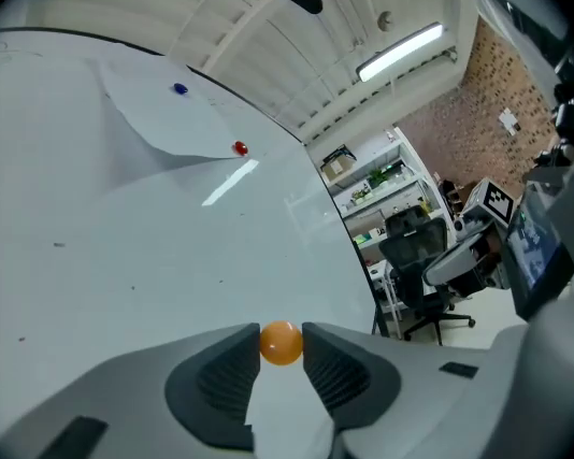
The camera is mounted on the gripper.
Seen from the camera, the point at column 241, row 111 lies at a depth of 40.5 centimetres.
The range from the camera to the point at column 353, row 216 is 239.7 centimetres.
Between the point at column 353, row 216 and the point at column 366, row 108, the distance is 188.5 centimetres.
The real-world distance between the point at column 205, row 300 and the point at column 329, row 117 is approximately 281.6 centimetres.
The camera depth at the point at column 329, row 117 is 220.2 centimetres.
In the comparison between the point at column 205, row 300 and the point at column 366, row 108, the closer to the camera is the point at column 205, row 300.
